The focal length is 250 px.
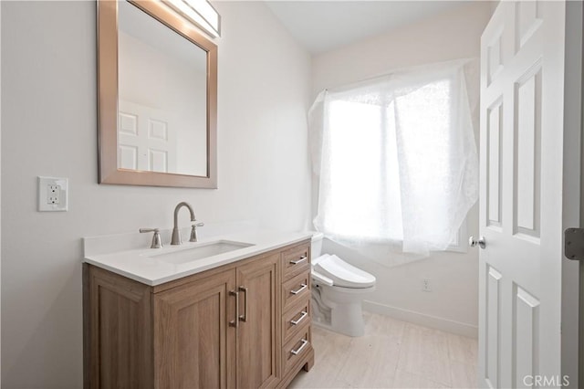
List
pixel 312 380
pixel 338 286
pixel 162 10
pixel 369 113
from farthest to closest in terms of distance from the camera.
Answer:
pixel 369 113 → pixel 338 286 → pixel 312 380 → pixel 162 10

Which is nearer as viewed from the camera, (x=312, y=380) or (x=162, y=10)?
(x=162, y=10)

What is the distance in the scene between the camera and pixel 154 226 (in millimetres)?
1254

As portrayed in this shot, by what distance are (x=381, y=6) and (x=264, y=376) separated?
2.64 m

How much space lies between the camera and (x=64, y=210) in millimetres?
956

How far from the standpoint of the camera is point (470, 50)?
199cm

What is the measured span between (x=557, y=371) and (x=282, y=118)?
211 centimetres

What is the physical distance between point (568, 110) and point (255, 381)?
4.81ft

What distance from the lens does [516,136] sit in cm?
95

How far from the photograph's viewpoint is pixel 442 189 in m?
2.05

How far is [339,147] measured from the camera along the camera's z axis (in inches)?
99.4

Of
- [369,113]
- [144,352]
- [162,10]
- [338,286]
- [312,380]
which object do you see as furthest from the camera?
[369,113]

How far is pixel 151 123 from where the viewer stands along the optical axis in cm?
125

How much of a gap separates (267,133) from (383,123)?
3.55 ft

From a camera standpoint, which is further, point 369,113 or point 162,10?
point 369,113

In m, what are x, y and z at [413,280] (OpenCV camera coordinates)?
(1.08, 0.77, 2.25)

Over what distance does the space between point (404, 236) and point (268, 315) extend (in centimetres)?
145

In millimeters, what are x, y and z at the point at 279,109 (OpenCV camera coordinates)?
(-108, -746, 2213)

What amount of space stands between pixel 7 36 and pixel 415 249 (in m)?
2.57

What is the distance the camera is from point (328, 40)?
8.05 feet

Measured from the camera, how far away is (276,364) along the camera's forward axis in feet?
4.27

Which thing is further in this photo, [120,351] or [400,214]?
[400,214]

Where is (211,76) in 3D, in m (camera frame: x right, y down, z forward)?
(-0.49, -0.71, 1.53)
